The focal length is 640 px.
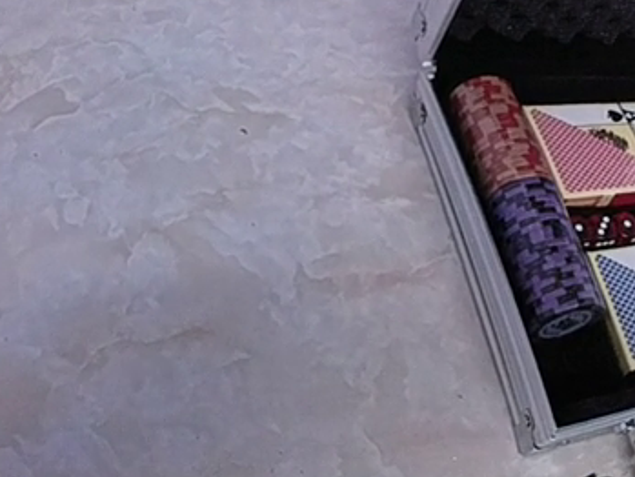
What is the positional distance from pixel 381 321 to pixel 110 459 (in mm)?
137

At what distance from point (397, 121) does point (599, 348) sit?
170 millimetres

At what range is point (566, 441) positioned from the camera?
25.4 centimetres

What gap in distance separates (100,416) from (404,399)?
13.2 centimetres

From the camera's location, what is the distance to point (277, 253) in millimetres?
310

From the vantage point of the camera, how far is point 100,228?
306mm

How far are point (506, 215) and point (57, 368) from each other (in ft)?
0.713

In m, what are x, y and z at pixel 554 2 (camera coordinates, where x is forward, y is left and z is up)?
(0.325, -0.132, 0.129)

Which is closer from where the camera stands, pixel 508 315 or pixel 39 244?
pixel 508 315

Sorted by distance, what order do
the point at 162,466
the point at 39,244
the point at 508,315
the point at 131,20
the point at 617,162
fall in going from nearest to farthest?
the point at 162,466, the point at 508,315, the point at 39,244, the point at 617,162, the point at 131,20

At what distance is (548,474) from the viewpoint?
0.266 meters

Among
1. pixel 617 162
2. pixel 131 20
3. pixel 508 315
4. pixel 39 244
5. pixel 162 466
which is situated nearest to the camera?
pixel 162 466

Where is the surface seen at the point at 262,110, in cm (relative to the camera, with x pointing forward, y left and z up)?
(35.7, 3.1, 7.2)

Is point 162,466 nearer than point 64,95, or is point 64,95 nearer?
point 162,466

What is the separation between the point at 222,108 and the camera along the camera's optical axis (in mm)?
355

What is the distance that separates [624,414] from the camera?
0.248 meters

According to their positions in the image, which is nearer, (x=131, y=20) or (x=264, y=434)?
(x=264, y=434)

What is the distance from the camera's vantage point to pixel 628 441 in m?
0.276

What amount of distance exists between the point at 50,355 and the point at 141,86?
16.8 cm

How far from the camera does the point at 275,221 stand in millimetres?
320

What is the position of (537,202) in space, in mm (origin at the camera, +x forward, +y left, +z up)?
(289, -103, 16)

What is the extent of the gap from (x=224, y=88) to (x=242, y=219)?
0.092 metres

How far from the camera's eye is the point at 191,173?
0.329 m
